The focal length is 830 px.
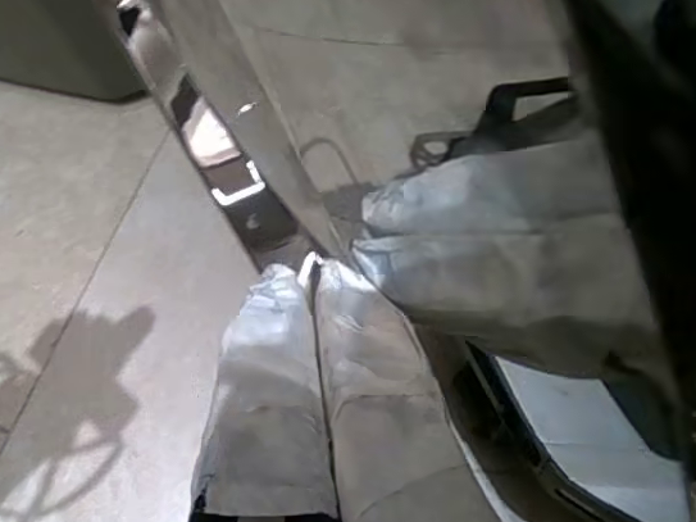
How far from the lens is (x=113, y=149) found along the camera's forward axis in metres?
0.944

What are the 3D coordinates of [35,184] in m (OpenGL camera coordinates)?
(-0.366, 0.090, -0.940)

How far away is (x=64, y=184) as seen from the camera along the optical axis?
36.82 inches

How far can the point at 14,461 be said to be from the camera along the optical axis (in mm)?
815

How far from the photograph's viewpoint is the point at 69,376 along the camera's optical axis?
84.4 cm

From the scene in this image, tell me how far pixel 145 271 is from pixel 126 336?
7.5 cm

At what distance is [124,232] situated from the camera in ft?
2.956

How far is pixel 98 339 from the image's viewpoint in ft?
2.807

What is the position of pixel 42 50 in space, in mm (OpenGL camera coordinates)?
(-305, 210, -813)

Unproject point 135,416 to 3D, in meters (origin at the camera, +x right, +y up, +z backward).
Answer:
(-0.218, -0.158, -0.819)

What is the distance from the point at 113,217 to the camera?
910 millimetres

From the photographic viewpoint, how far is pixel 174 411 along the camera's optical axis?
81.7 centimetres

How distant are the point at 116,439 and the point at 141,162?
12.46 inches

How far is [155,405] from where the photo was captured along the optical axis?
82.1cm
